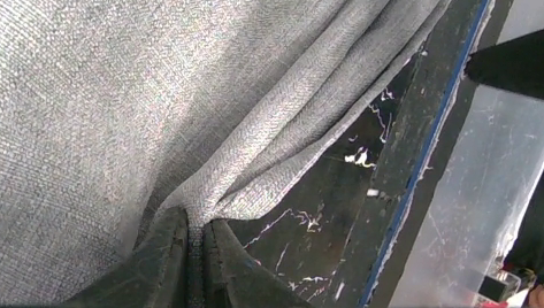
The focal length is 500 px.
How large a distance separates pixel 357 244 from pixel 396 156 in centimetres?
6.5

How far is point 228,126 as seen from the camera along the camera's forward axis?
17.8cm

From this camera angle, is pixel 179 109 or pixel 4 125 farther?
pixel 179 109

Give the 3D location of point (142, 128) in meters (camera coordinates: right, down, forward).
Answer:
(-0.041, -0.008, 0.152)

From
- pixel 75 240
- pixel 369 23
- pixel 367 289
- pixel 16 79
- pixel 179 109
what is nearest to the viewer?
pixel 16 79

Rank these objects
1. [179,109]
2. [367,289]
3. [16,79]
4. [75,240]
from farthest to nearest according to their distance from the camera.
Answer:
[367,289], [179,109], [75,240], [16,79]

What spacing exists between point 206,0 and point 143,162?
5.5 cm

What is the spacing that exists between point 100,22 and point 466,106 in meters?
0.354

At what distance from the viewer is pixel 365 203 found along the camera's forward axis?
1.110 ft

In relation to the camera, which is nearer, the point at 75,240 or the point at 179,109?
the point at 75,240

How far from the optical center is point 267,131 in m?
0.159

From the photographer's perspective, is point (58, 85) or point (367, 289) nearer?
point (58, 85)

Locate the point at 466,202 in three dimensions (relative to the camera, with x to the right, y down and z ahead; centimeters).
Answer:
(19.2, 4.9, 52.8)

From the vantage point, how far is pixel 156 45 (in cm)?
14.8

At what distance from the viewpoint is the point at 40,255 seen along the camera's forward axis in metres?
0.133

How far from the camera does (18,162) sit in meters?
0.122

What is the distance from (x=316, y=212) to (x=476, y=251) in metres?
0.430

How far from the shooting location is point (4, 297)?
12.9 centimetres

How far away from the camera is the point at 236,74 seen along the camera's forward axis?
17.6 cm

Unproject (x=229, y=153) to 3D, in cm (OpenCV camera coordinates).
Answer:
(-1.3, 0.0, 15.2)

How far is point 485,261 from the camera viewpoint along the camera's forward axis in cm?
71.2

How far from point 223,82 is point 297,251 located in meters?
0.143

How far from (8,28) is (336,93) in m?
0.110
